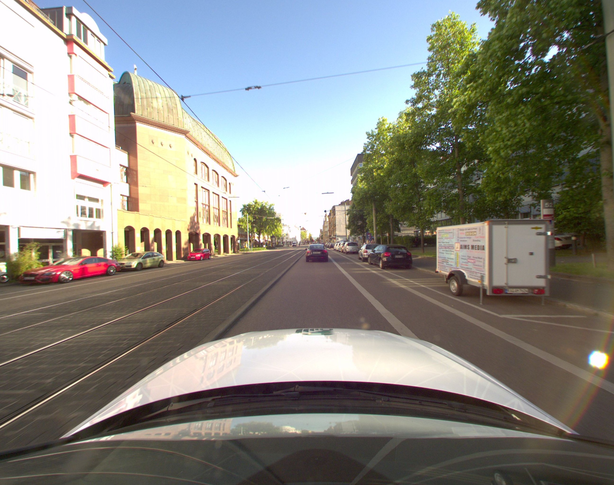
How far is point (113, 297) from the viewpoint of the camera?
24.1 feet

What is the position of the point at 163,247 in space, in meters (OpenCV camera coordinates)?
(-15.95, 0.70, 24.81)

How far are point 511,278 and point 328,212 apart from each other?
26.2m

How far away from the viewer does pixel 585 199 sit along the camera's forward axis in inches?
388

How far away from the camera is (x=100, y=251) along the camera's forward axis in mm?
22058

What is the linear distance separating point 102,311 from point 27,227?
1363cm

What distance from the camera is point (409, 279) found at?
32.0ft

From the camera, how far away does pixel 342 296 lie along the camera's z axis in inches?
264

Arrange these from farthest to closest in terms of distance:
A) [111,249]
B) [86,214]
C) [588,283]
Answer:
[111,249]
[86,214]
[588,283]

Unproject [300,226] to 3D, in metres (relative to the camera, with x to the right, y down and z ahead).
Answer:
(-2.62, -3.58, 56.59)

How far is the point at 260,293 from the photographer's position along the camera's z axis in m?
6.87

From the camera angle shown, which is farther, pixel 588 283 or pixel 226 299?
pixel 588 283

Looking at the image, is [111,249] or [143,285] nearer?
[143,285]

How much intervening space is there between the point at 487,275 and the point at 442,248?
2177 millimetres

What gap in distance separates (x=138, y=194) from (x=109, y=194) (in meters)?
7.93

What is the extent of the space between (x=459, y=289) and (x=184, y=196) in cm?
3096

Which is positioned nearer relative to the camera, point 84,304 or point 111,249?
point 84,304

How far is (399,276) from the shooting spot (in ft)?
34.7

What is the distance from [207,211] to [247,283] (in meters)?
30.7

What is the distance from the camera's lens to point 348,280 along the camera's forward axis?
9.70m

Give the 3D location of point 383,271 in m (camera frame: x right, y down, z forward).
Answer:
(3.88, 1.62, 12.35)

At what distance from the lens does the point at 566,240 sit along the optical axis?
1708 centimetres

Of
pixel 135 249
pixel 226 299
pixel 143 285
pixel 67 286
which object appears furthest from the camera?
pixel 135 249
